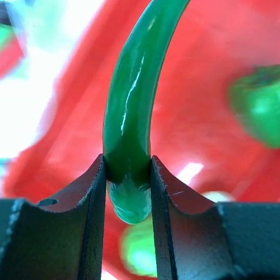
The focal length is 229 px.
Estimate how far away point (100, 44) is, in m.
0.28
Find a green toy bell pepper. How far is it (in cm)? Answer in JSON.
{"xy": [271, 112], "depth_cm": 26.1}
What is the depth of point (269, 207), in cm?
3.3
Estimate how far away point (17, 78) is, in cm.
35.6
